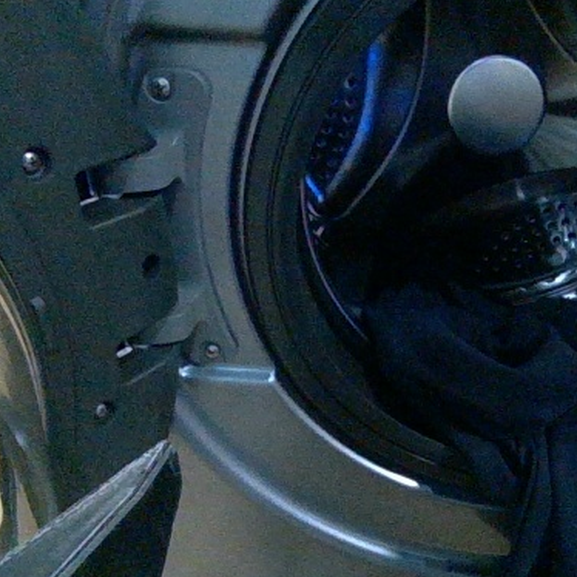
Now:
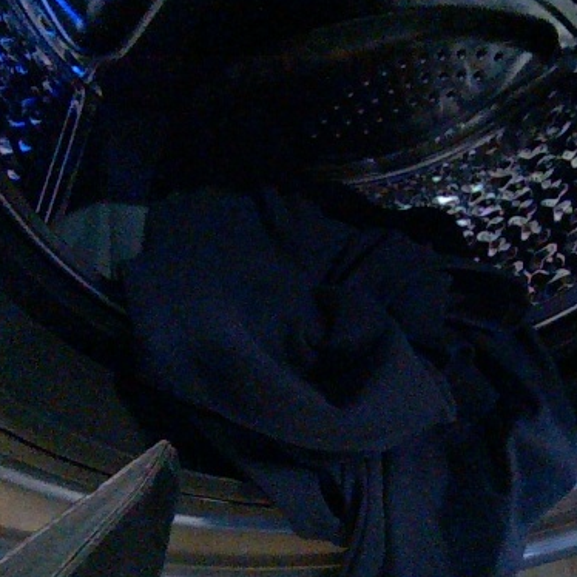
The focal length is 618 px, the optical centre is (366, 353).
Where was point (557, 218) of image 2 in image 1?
out of view
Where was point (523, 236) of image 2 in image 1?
out of view
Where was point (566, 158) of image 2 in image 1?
out of view
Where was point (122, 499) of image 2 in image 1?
on the gripper
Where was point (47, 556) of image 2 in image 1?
on the gripper
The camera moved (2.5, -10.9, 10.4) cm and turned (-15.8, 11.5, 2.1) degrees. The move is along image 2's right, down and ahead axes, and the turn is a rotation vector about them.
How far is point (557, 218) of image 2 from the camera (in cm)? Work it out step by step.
Match in image 1: out of view, so can't triangulate
Estimated depth ~ 55.9 cm
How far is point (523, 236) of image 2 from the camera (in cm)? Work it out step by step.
Match in image 1: out of view, so can't triangulate
Estimated depth ~ 57.2 cm
